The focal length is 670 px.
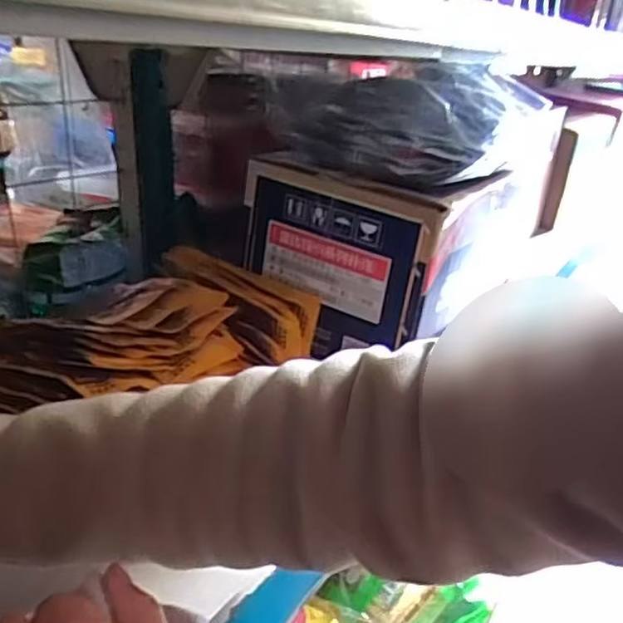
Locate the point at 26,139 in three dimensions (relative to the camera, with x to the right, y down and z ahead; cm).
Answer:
(-45.1, -27.2, 105.6)

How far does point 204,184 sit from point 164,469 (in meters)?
0.647

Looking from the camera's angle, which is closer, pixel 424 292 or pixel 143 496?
pixel 143 496

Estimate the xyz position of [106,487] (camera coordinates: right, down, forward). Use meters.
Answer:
(-0.096, 0.083, 0.313)

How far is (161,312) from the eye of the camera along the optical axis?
547 millimetres

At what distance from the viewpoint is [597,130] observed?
1.562m

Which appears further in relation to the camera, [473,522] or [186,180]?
[186,180]

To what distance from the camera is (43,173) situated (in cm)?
110.7

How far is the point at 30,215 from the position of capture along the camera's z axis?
1.011m

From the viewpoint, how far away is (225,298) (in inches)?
22.67

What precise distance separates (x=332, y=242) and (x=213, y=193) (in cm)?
38.1

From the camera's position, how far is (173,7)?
10.19 inches

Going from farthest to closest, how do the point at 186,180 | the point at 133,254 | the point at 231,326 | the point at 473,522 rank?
the point at 186,180
the point at 133,254
the point at 231,326
the point at 473,522

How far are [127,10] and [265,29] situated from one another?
8.9cm

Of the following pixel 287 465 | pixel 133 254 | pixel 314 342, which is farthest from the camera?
pixel 133 254

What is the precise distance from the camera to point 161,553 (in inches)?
12.77

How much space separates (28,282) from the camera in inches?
26.19

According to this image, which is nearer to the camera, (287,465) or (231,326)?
(287,465)

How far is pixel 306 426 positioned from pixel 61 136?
900 mm

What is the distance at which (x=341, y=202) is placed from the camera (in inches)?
22.64

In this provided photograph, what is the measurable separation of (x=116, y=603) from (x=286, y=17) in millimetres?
284

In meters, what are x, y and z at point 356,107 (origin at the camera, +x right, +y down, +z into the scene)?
(0.040, -0.180, 0.587)

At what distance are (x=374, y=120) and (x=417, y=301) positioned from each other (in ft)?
0.533
